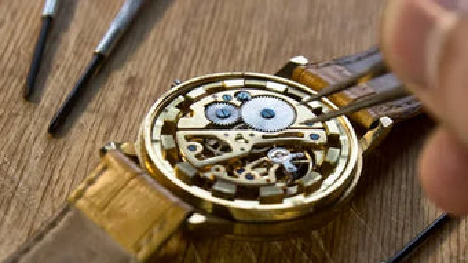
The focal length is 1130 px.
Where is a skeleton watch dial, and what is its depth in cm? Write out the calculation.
Pixel: (249, 148)
Edge pixels: (142, 125), (359, 170)
Apparent size = √((359 − 142)² + (170 − 125)²) = 222 px
Actual size ≈ 3.5 cm
Depth = focal length × actual size / apparent size = 1130 × 3.5 / 222 = 17.8 cm
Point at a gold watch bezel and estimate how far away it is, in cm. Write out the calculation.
Pixel: (237, 207)
Edge pixels: (141, 127), (350, 193)
Apparent size = √((350 − 141)² + (193 − 127)²) = 219 px
Actual size ≈ 3.3 cm
Depth = focal length × actual size / apparent size = 1130 × 3.3 / 219 = 17.0 cm
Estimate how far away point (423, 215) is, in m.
0.183
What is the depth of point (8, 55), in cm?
20.1
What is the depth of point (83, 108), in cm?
19.3
